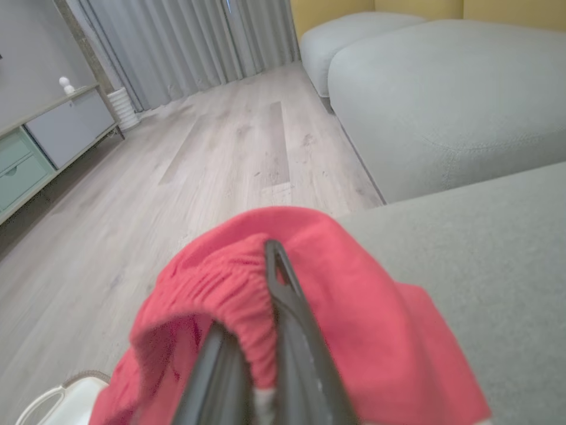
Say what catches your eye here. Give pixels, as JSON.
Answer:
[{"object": "garment", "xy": [368, 319]}]

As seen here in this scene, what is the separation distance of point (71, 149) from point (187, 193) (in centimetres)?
115.5

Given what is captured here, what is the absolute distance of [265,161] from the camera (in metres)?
1.43

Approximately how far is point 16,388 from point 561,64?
1493 millimetres

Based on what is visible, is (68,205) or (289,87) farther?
(289,87)

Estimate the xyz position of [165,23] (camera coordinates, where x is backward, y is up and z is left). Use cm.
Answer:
(-297.2, 197.9, 123.1)

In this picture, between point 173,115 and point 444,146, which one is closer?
point 444,146

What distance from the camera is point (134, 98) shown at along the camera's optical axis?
3.32 meters

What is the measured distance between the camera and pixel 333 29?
178.0 centimetres

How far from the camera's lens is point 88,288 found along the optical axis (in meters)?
0.97

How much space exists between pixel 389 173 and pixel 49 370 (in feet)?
3.43

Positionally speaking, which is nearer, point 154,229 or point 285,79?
point 154,229

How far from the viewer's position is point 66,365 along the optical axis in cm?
72.5

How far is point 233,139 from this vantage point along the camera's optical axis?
176.8 cm

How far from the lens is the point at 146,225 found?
1.22 meters

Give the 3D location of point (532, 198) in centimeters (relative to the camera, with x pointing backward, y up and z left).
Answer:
(-30.6, 1.4, -25.5)

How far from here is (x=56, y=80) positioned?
2297 mm

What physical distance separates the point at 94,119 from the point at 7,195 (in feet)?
3.32
